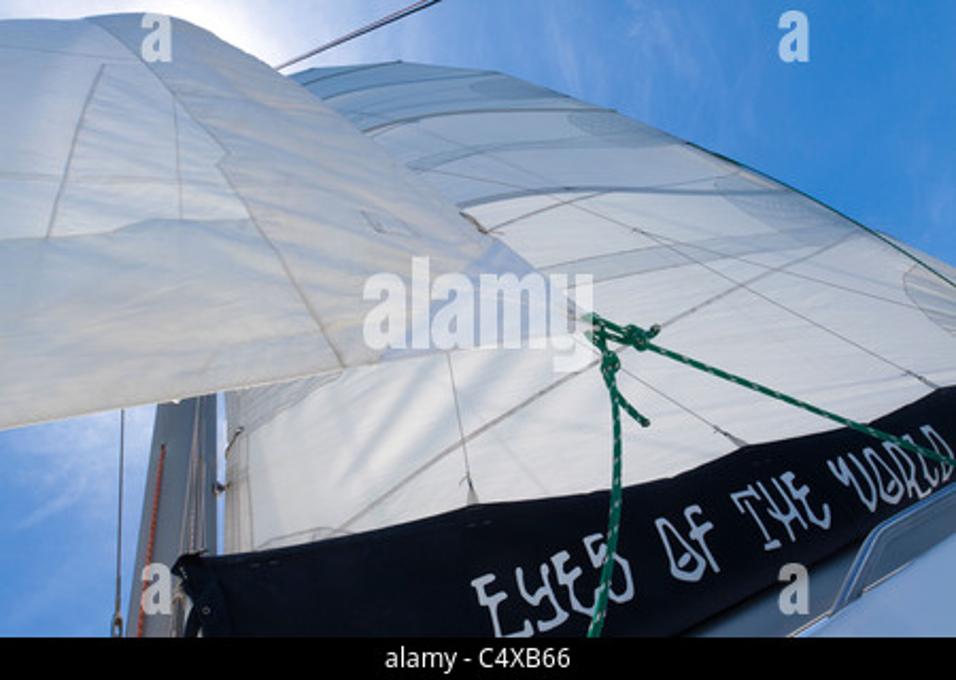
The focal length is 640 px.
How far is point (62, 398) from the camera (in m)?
1.612
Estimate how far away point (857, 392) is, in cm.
342.3
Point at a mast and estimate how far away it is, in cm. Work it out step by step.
Location: (175, 513)
Endpoints: (151, 636), (198, 398)
Size in the image = √((198 − 151)² + (636 − 398)²) = 243 px
Physical size ≈ 113.0 cm
Depth = focal length × physical size ÷ size in the image = 640 × 113.0 ÷ 243 = 297.6 cm
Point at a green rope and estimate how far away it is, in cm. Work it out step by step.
Location: (617, 479)
Endpoints: (600, 636), (606, 336)
Size in the image = √((606 − 600)² + (636 − 336)²) = 300 px
Physical size ≈ 97.3 cm
Depth = focal length × physical size ÷ size in the image = 640 × 97.3 ÷ 300 = 207.6 cm
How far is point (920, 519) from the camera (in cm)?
190.3
